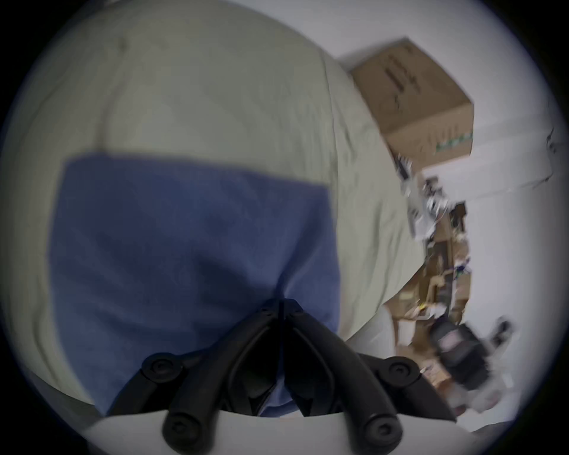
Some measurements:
(1) What's the as-the-crow-flies distance from the spot at x=306, y=135 to the spot at x=317, y=298, in centimeters? Number only.
Solution: 21.0
(2) Depth order question: does the spot at x=385, y=315 come after the spot at x=148, y=219 going away from the camera? (Y/N)
Solution: Y
(3) How far apart, point to point, are the spot at x=385, y=315 and the spot at x=236, y=119, in centimeters? Number only.
Solution: 42.1
(4) Now determine: the spot at x=317, y=298 or the spot at x=306, y=135, which is farther from the camera?
Solution: spot at x=306, y=135
